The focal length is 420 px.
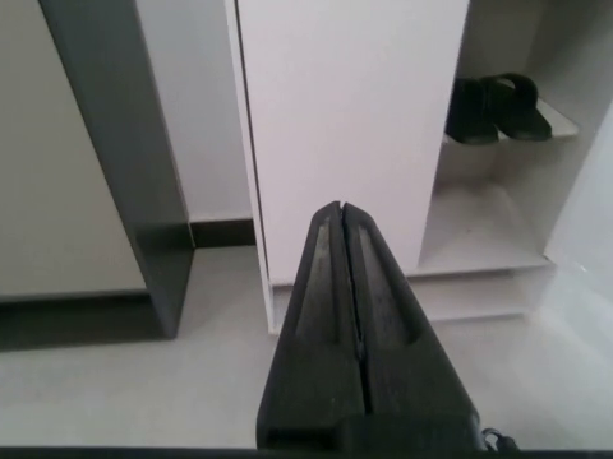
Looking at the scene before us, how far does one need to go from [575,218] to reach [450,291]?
236mm

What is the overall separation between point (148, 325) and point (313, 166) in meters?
0.413

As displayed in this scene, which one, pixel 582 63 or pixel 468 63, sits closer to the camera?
pixel 582 63

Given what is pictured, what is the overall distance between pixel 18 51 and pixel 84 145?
113 mm

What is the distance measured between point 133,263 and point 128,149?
165 millimetres

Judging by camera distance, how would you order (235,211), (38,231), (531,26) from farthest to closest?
(235,211) → (531,26) → (38,231)

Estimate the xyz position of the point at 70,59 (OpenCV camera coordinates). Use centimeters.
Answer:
(-25.1, -18.1, 44.0)

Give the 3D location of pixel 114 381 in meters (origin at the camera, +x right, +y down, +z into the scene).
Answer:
(-0.316, 0.251, 0.673)

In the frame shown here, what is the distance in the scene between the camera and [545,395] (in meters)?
0.642

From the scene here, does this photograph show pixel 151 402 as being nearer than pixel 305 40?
No

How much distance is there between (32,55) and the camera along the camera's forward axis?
1.408 ft

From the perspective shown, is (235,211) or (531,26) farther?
(235,211)

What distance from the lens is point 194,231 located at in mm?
901

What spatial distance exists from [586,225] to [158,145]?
0.685 meters

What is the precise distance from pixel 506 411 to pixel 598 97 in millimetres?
471

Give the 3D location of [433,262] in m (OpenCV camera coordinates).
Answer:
(0.206, 0.053, 0.671)

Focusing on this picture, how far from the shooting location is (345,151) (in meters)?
0.521

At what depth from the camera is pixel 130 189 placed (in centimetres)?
58.5

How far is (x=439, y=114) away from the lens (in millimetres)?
498

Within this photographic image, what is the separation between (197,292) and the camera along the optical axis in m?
0.826

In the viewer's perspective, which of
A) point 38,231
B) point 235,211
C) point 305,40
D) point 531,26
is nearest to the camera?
point 305,40

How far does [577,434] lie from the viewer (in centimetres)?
59.9

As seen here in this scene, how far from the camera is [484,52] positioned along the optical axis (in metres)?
0.714
